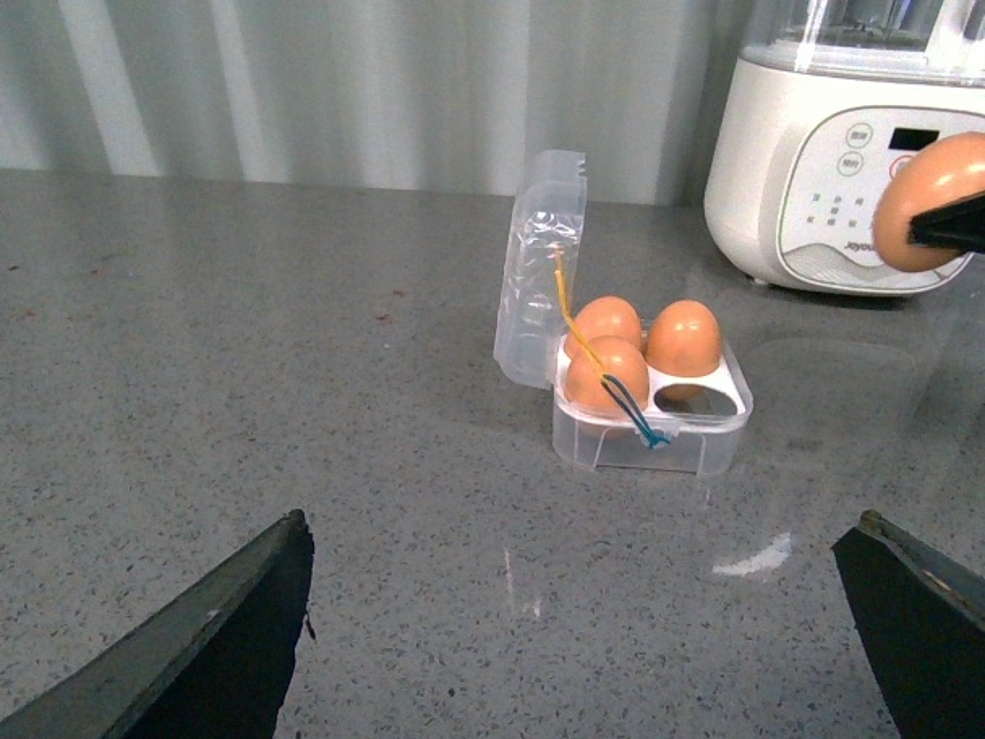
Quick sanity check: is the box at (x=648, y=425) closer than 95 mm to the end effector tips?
No
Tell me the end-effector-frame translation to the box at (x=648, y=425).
Right by 54 mm, then down by 97 mm, then forward by 185 mm
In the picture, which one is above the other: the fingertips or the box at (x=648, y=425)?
The box at (x=648, y=425)
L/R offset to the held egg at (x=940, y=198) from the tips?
Right by 153 mm
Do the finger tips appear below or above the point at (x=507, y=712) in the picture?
Above
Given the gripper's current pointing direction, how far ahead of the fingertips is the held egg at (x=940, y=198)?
172 mm
